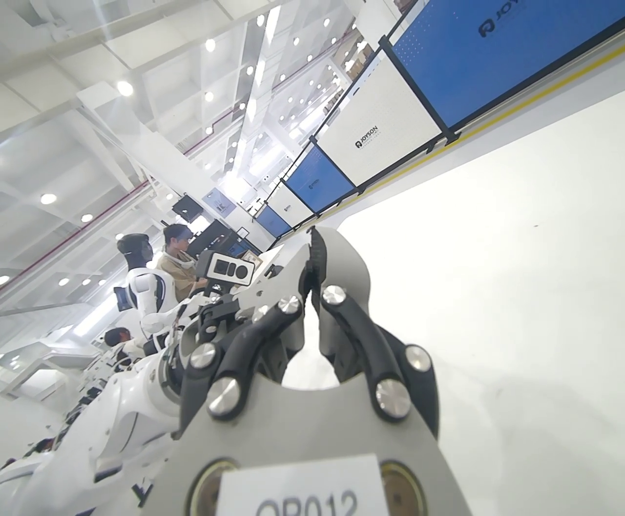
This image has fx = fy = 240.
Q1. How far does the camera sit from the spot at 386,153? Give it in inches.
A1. around 104.6 in

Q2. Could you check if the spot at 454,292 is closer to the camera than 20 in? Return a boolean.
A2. true

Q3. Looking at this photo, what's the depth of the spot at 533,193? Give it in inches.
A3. around 10.7 in

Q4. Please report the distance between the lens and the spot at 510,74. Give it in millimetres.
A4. around 1685 mm

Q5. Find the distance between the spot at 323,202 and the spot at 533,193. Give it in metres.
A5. around 3.673 m

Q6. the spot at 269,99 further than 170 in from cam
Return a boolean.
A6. true

